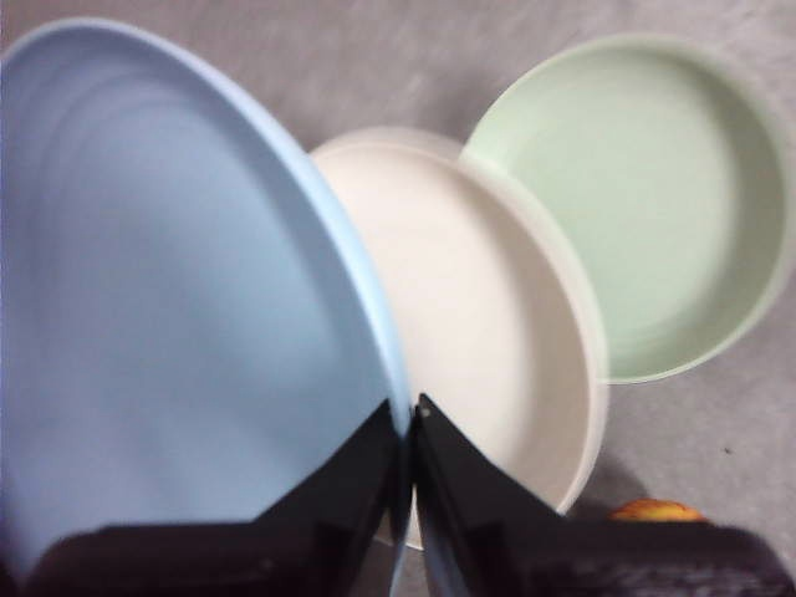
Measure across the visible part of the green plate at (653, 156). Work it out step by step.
Physical span ≈ 17.9 cm
Edges: (565, 53), (744, 331)
Apparent span = √((744 - 565)² + (331 - 53)²) = 331 px
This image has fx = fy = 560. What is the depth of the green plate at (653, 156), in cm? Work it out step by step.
Depth = focal length × physical span / apparent span = 560 × 17.9 / 331 = 30.3 cm
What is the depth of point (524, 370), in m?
0.25
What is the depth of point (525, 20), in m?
0.43
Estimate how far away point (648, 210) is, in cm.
33.7
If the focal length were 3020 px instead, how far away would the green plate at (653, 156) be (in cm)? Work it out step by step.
Depth = focal length × physical span / apparent span = 3020 × 17.9 / 331 = 163.3 cm
